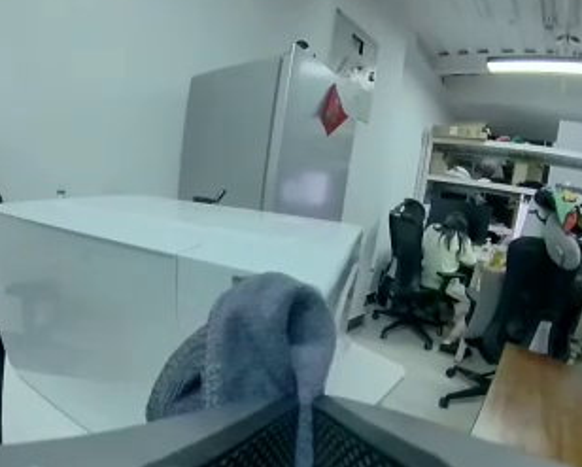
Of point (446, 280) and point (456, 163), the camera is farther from point (456, 163).
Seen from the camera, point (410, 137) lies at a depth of 2.66 m.
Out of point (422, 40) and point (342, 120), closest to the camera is point (342, 120).
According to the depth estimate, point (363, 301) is 2.29 m from the camera.
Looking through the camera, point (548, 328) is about 0.96 m away.
